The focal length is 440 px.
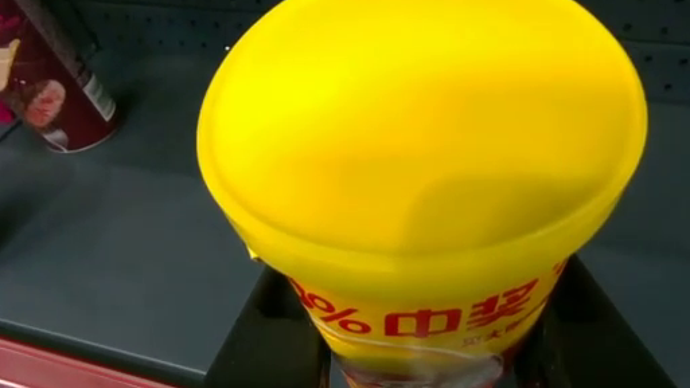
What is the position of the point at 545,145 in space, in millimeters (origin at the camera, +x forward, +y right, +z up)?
(56, 26, 6)

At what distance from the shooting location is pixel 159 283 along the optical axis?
28.4cm

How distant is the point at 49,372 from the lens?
271 mm

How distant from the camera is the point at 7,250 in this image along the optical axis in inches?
12.65

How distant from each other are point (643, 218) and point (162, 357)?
0.309 m

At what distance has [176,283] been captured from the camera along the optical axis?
0.927 feet

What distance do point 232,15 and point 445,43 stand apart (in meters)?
0.393

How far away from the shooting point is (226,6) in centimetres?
40.9

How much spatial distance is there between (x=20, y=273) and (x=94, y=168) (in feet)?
0.313

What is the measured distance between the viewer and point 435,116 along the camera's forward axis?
60 mm

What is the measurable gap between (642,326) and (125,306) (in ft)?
0.987

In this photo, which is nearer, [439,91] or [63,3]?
[439,91]

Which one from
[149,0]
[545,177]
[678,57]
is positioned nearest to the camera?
[545,177]

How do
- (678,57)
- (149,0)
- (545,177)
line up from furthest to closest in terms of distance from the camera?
(149,0) > (678,57) > (545,177)

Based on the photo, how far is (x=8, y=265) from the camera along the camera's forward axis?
0.311 meters

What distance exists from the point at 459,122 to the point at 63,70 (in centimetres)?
36.2

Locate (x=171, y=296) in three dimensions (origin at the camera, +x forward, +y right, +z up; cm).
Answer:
(27.7, -10.5, -6.3)

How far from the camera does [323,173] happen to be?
58mm

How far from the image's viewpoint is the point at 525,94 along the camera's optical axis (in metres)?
0.060

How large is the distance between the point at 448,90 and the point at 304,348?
0.050 meters

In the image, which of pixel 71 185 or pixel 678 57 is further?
pixel 71 185

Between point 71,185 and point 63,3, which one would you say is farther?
point 63,3

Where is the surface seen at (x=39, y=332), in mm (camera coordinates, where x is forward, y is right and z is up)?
(274, -180, -82)
